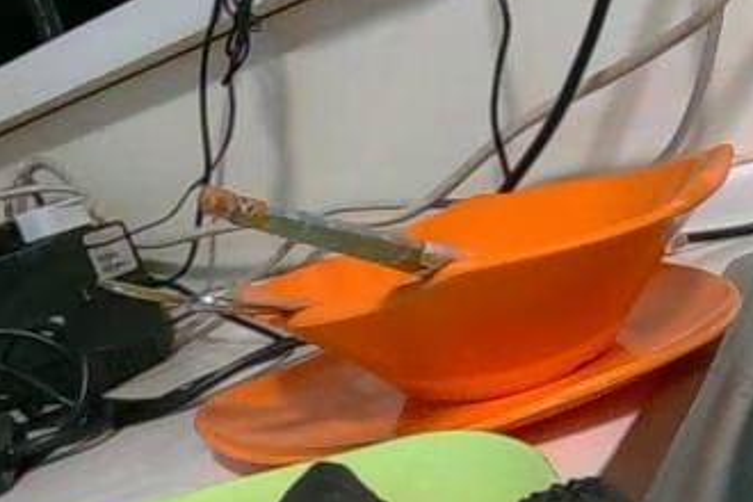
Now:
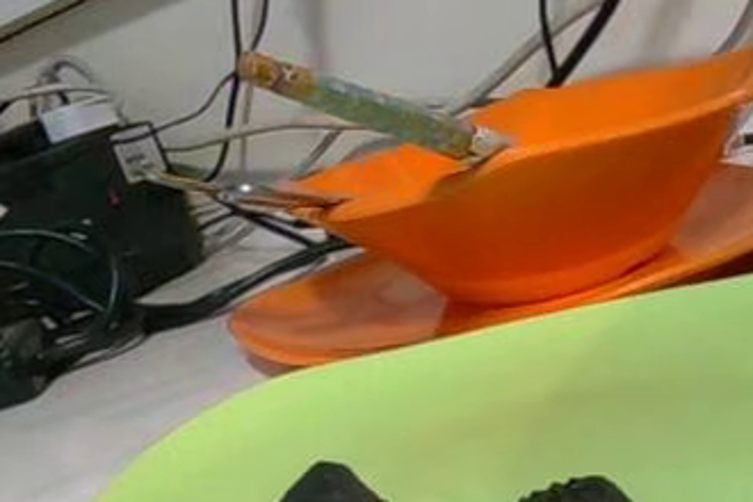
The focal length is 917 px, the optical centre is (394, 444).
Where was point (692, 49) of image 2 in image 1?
[634, 156]
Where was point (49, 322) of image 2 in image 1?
[19, 416]
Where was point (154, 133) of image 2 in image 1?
[125, 236]
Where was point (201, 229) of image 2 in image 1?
[172, 322]
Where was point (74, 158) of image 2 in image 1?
[47, 257]
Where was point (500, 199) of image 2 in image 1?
[452, 306]
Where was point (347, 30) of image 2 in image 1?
[313, 136]
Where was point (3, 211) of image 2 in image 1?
out of view
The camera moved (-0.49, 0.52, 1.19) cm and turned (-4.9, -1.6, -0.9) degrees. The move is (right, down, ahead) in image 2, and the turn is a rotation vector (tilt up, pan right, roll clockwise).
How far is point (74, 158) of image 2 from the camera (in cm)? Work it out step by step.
In image 1: (47, 257)
Lens distortion: small
Corrected for the turn = (47, 257) rotated by (4.9, 1.6, 0.9) degrees = (72, 171)
Disparity in y = 171 - 158 = 13 px
Pixels from centre = 171 - 444 = -273 px
Depth = (focal length * move down - pixels from centre * move ahead) / disparity = (917 * 0.52 - (-273) * 1.19) / 13 = (476.84 - (-324.87)) / 13 = 801.71 / 13 = 61.7 cm
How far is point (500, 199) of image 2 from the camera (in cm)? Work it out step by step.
In image 1: (452, 306)
Lens distortion: small
Corrected for the turn = (452, 306) rotated by (4.9, 1.6, 0.9) degrees = (482, 225)
Disparity in y = 225 - 199 = 26 px
Pixels from centre = 225 - 444 = -219 px
Depth = (focal length * move down - pixels from centre * move ahead) / disparity = (917 * 0.52 - (-219) * 1.19) / 26 = (476.84 - (-260.61)) / 26 = 737.45 / 26 = 28.4 cm
